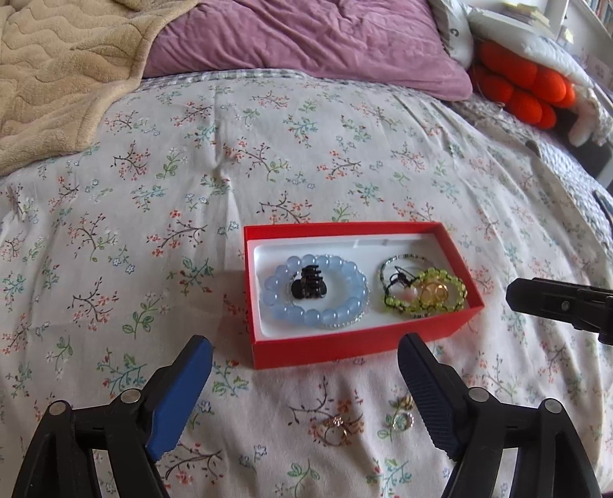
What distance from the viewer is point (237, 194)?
29.3 centimetres

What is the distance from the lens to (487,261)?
28.9cm

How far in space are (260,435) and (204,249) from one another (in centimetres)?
16.7

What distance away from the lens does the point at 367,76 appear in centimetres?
51.9

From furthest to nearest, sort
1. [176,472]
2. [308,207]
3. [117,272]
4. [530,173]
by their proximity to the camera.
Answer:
[530,173] → [308,207] → [117,272] → [176,472]

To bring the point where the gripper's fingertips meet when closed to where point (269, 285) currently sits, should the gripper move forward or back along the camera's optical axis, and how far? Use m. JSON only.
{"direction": "forward", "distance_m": 0.064}

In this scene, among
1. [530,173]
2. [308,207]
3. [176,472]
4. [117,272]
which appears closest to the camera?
[176,472]

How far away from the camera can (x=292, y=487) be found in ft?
0.474

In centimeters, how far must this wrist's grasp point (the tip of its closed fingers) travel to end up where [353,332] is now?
4.7

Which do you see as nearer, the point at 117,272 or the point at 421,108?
the point at 117,272

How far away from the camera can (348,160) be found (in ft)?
1.140

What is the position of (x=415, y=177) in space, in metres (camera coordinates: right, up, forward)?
(0.149, 0.110, 0.356)

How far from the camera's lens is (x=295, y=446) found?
16.5 centimetres

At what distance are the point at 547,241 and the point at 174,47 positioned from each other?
77.0 cm

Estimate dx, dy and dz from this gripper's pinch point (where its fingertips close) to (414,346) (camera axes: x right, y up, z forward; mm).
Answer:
(42, 0, -30)

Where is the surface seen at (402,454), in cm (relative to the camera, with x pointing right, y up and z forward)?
(7.2, -15.1, 16.6)

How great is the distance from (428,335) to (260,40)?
1.942 ft

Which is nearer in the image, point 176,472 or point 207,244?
point 176,472

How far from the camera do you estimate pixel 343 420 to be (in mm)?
180

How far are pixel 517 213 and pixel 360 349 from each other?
0.362m

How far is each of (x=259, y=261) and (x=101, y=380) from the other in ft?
0.535

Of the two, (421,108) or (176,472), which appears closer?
(176,472)

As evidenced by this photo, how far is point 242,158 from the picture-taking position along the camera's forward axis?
1.032 feet

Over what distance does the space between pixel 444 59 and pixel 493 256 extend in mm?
586

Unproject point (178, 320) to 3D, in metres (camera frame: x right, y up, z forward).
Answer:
(-0.101, -0.049, 0.201)

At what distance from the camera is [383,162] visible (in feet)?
1.181

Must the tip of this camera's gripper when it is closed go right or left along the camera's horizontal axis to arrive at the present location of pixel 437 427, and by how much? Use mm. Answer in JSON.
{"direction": "right", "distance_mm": 42}
